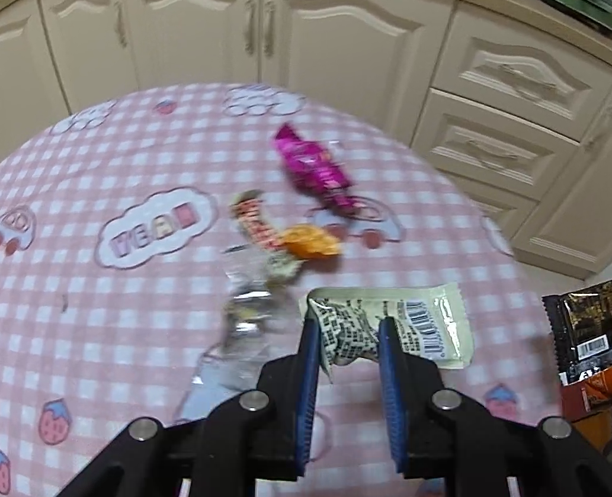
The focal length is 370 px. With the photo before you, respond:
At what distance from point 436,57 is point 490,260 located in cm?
59.8

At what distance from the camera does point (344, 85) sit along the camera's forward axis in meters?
0.788

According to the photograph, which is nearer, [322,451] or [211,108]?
[322,451]

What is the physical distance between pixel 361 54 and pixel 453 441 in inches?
31.51

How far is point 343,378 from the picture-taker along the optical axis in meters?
0.200

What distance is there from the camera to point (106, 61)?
88.2 centimetres

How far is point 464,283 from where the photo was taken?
238mm

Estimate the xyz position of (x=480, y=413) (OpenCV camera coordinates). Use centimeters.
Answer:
(3.7, 3.6, 6.7)

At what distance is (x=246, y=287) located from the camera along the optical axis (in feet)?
0.755

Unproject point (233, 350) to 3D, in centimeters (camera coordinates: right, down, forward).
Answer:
(-4.4, 6.0, 20.7)

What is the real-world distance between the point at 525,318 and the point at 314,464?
0.566 ft

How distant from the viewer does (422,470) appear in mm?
63

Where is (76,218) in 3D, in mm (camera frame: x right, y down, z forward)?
(-188, -22, 254)

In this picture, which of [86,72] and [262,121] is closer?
[262,121]

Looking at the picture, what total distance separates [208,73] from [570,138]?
92.9cm

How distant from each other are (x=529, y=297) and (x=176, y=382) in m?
0.247

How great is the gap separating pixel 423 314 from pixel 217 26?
33.62 inches

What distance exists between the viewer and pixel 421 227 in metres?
0.264

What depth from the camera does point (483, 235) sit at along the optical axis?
26.2 centimetres

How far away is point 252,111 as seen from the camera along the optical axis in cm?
33.5

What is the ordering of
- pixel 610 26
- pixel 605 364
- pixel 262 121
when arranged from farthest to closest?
pixel 610 26 → pixel 262 121 → pixel 605 364

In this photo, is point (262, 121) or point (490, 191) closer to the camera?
point (262, 121)

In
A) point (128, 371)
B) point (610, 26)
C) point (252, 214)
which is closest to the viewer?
point (128, 371)
